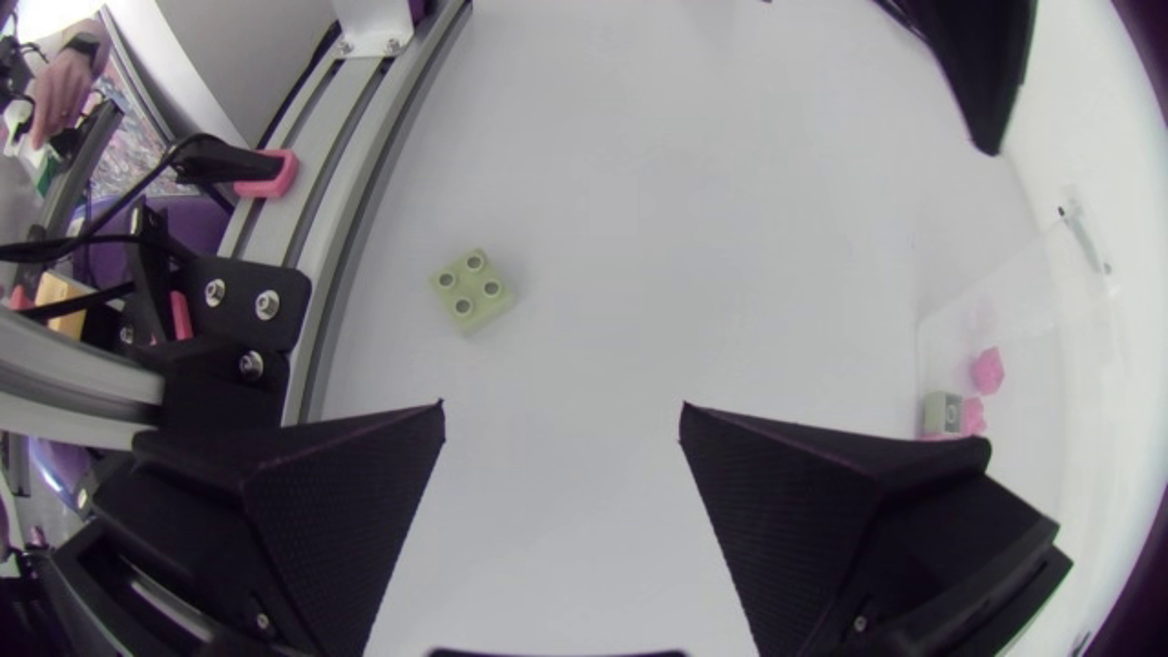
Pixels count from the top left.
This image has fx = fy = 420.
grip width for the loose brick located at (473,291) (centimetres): 3.0
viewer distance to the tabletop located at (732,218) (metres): 0.247
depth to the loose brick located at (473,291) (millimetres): 196
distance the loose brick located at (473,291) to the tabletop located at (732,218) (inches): 6.5
